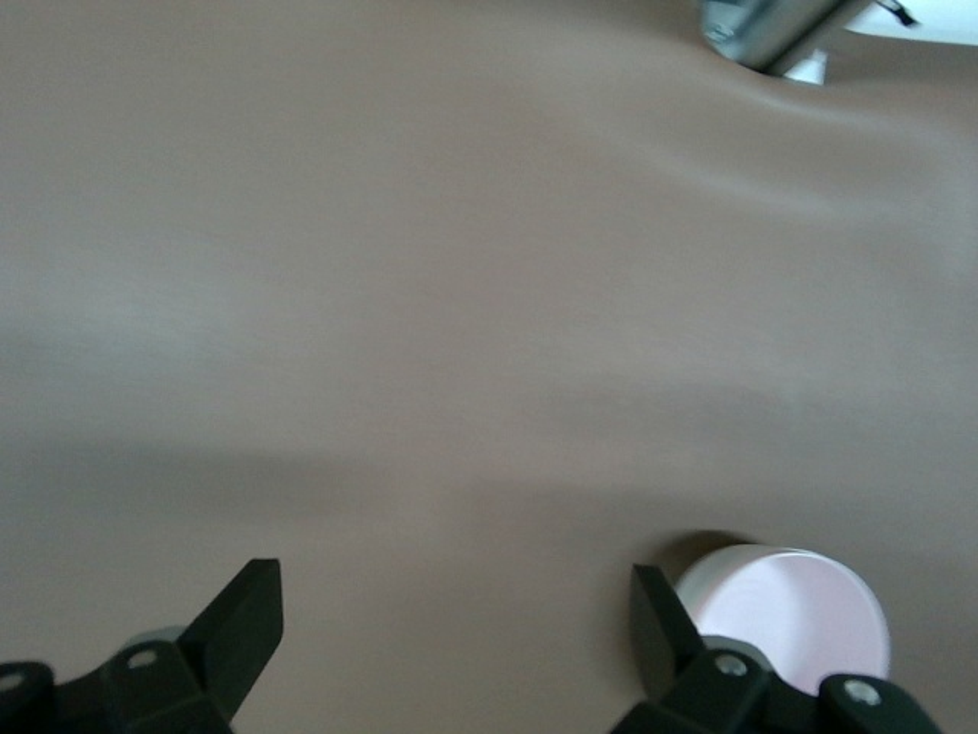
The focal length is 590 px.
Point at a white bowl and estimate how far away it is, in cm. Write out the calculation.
Pixel: (792, 603)
Opposite edges: (700, 559), (888, 664)
Span in the image = sqrt((888 - 700)**2 + (664 - 559)**2) = 215 px
Real span ~ 12.5 cm
Depth = focal length * real span / span in the image = 590 * 12.5 / 215 = 34.3 cm
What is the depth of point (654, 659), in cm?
12.6
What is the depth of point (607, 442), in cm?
35.5
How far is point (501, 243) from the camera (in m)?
0.349
